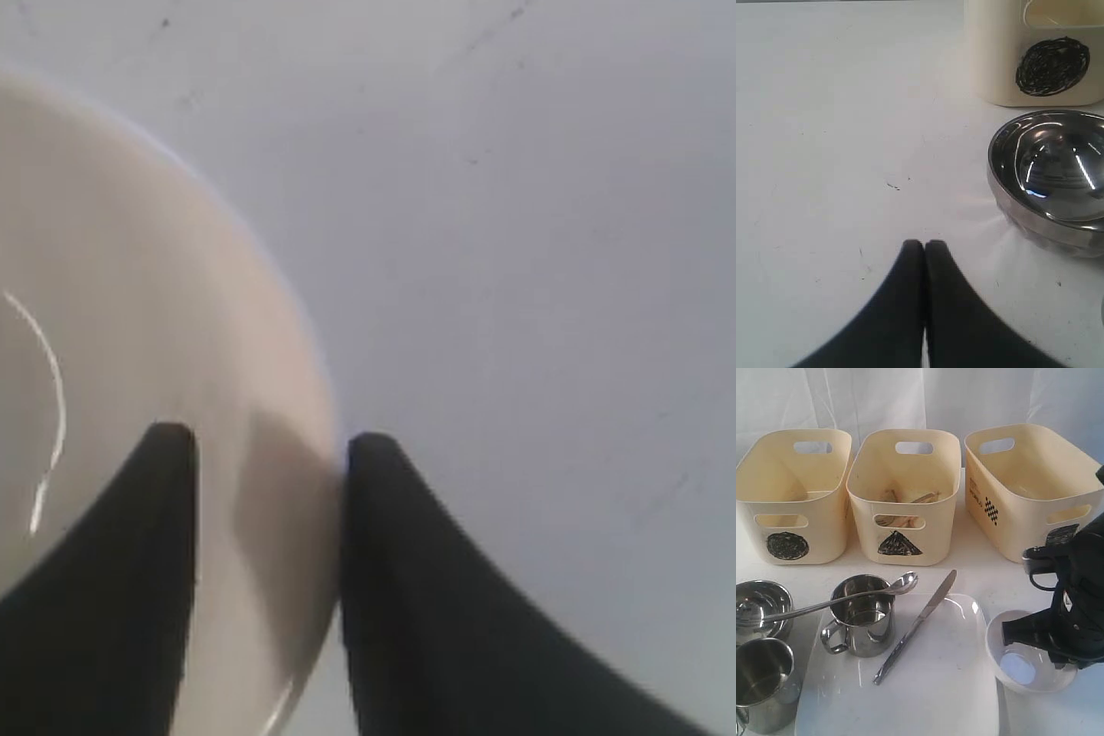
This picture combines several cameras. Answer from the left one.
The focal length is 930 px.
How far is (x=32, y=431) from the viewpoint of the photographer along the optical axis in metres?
0.144

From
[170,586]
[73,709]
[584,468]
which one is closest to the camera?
[73,709]

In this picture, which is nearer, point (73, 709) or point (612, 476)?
point (73, 709)

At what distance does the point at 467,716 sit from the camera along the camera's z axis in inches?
2.85

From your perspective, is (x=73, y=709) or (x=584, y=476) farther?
(x=584, y=476)

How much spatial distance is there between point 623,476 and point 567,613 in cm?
2.7

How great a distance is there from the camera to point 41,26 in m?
0.138

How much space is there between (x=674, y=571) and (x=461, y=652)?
0.104m

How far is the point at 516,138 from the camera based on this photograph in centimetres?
15.5

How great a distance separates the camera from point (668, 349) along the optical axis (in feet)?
0.549

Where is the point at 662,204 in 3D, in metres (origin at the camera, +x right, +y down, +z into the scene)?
(0.050, -0.028, 0.163)

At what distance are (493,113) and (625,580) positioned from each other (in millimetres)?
85

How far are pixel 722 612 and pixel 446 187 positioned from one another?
0.301 feet

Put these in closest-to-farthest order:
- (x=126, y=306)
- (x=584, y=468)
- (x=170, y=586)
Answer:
(x=170, y=586) → (x=126, y=306) → (x=584, y=468)

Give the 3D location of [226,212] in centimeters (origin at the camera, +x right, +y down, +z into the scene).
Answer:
(-2.2, -2.5, 14.6)

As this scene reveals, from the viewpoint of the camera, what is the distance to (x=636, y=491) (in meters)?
0.171

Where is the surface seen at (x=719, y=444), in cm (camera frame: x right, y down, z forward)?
(6.1, 1.3, 17.2)

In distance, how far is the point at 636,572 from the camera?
174 millimetres

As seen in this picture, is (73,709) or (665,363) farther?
(665,363)

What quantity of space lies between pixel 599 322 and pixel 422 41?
0.184 feet

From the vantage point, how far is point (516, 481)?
6.57 inches

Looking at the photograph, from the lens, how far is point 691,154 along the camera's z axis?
0.162 metres

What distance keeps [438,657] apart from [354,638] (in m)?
0.031
